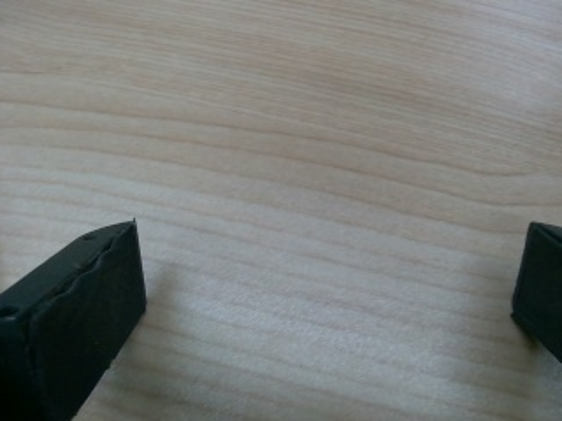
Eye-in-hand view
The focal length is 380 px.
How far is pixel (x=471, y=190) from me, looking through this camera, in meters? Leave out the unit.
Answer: 0.111
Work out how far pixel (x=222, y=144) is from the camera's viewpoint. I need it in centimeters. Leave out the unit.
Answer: 12.0
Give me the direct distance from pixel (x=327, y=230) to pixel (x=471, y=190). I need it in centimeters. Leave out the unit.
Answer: 4.5
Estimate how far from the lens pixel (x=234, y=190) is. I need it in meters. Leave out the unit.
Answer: 0.113
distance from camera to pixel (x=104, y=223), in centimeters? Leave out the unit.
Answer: 11.0
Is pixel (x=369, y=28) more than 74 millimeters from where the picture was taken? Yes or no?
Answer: yes
